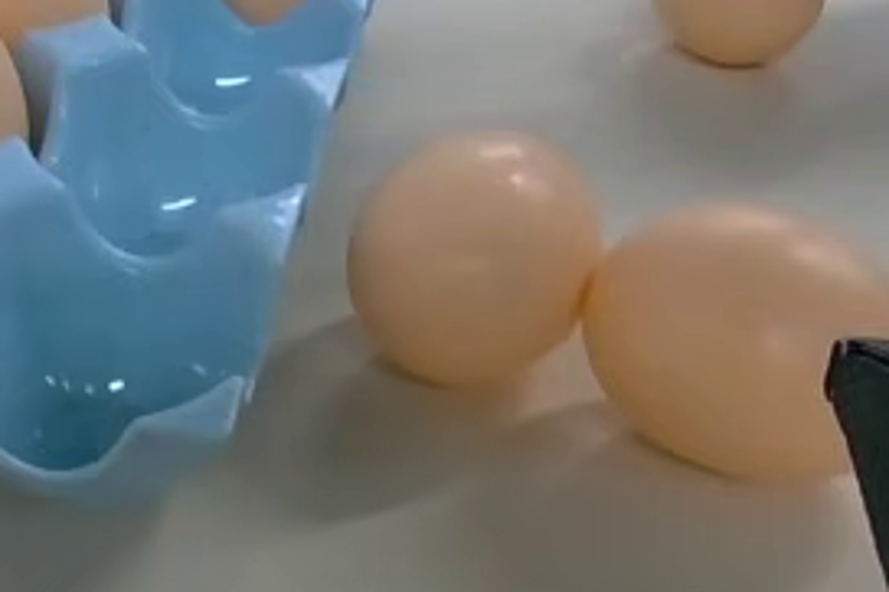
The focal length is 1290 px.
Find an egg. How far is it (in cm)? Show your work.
Location: (717, 312)
Endpoints: (672, 454), (808, 223)
Apparent size = sqrt((808 - 672)**2 + (454 - 223)**2) = 268 px
Actual size ~ 3.9 cm
Depth = focal length * actual size / apparent size = 1290 * 3.9 / 268 = 18.8 cm
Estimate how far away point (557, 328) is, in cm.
19.7
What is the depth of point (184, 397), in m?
0.18
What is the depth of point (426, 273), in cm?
19.5
